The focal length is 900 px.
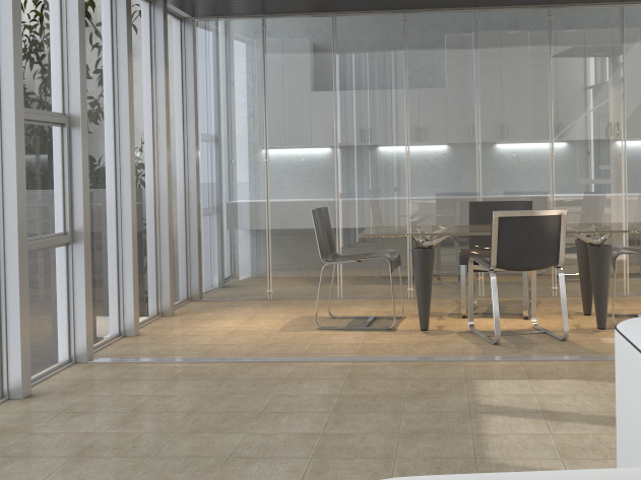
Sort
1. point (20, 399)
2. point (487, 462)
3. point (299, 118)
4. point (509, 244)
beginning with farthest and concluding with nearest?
point (299, 118) > point (509, 244) > point (20, 399) > point (487, 462)

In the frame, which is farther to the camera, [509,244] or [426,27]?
[426,27]

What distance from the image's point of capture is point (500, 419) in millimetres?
4386

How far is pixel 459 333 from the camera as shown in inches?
262

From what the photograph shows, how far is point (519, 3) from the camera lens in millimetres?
7945

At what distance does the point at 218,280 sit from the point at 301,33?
2.47 m

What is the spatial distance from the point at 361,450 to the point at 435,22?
5.23 meters

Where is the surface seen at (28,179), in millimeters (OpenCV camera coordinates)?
(-1725, -365, 5428)

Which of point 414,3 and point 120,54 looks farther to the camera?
point 414,3

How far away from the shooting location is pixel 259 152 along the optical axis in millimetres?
8527

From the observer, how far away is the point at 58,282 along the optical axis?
5.85 meters

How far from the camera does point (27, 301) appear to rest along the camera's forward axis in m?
5.17

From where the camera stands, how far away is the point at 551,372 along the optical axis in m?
5.31

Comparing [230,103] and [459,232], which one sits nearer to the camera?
[459,232]

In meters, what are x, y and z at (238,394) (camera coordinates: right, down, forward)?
(-0.45, 0.85, 5.06)

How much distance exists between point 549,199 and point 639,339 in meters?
5.67

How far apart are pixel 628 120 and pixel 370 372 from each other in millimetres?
4117

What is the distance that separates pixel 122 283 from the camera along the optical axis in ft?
22.6

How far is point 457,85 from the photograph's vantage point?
8271 mm

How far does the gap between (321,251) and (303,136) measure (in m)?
1.87

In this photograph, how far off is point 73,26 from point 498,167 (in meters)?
4.12

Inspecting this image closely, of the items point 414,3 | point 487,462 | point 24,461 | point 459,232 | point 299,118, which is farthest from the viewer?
point 299,118

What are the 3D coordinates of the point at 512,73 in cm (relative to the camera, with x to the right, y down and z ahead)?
(178, -154, 818)
